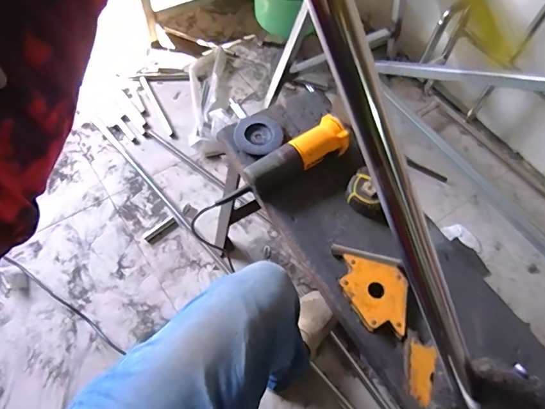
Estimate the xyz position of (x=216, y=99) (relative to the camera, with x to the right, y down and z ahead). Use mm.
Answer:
(-186, -350, 1316)

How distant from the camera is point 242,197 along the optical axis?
103.1cm

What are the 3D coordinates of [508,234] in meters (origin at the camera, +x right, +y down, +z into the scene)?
(0.691, 0.087, 1.165)

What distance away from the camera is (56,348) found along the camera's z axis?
93.5 centimetres

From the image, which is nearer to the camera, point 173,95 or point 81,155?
point 81,155

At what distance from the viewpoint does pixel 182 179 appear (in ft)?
3.909

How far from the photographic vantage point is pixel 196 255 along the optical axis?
1071mm

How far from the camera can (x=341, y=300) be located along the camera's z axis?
0.647 m

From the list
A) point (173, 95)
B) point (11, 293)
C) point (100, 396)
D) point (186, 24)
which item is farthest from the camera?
point (186, 24)

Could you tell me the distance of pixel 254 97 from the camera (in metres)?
1.360

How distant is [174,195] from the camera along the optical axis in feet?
3.823

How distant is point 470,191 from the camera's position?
121.6 cm

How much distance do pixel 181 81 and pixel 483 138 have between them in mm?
1026

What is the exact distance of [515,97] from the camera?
4.062 ft

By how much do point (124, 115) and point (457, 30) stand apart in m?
1.046

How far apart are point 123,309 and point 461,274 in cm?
77.7

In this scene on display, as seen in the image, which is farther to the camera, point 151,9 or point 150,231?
point 151,9

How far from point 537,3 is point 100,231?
52.21 inches

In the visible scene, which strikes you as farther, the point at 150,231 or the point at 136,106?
the point at 136,106

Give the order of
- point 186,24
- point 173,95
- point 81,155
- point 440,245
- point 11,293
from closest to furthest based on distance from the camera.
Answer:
point 440,245 → point 11,293 → point 81,155 → point 173,95 → point 186,24

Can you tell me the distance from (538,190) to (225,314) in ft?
3.857

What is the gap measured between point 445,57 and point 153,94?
93.7cm

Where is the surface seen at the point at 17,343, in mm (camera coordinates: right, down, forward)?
(-589, 322, 917)
